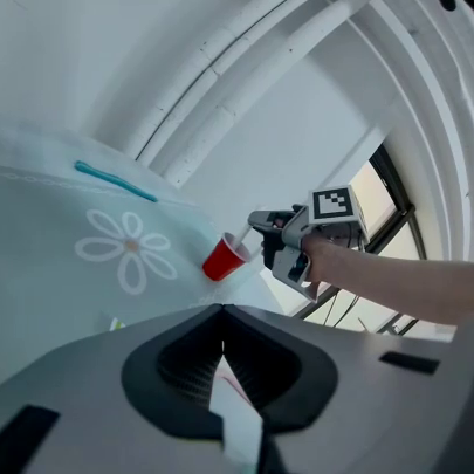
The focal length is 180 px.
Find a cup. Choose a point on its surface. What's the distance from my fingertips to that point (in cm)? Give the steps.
Where the fingertips would meet: at (228, 301), depth ≈ 11.0 cm
Cup: at (226, 258), depth ≈ 30.8 cm
Ahead = object depth - fingertip depth = 30.8 - 11.0 = 19.8 cm
Right of the fingertips ≈ 1.0 cm
Down from the fingertips ≈ 1.3 cm
Distance = √(ahead² + right² + down²) = √(19.8² + 1.0² + 1.3²) = 19.9 cm
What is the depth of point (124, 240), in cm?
24.2
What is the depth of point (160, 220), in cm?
35.7
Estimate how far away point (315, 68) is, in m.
0.599
